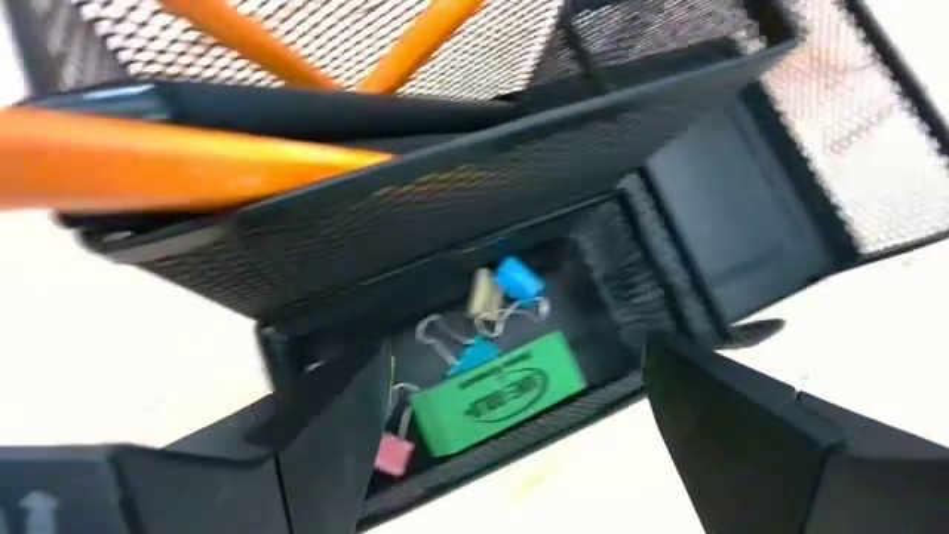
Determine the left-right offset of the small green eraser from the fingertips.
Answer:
Maybe 0.4 cm left.
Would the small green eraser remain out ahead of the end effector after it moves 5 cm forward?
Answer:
No.
